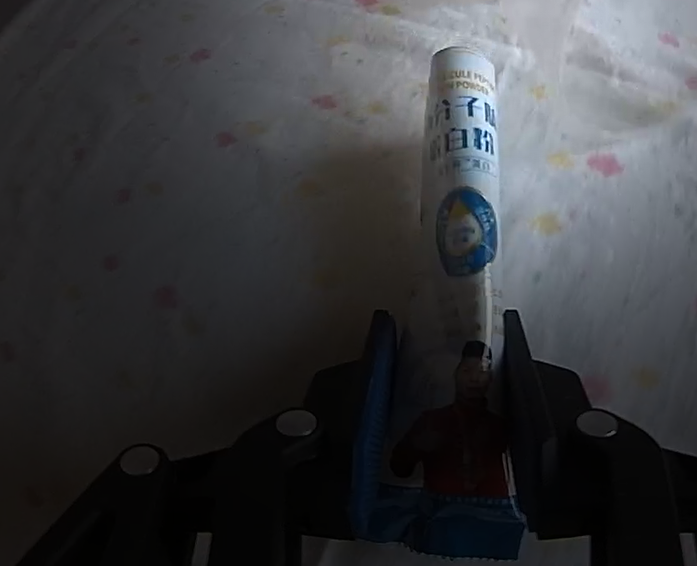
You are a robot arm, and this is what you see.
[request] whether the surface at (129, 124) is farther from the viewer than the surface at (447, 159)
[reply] yes
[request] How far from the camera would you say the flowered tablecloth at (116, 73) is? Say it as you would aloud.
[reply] two hundred eight millimetres
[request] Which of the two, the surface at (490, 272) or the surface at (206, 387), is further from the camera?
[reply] the surface at (206, 387)
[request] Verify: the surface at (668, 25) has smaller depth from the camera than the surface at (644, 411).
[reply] no
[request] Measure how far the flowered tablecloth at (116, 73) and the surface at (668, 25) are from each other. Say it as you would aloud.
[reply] two hundred forty-five millimetres
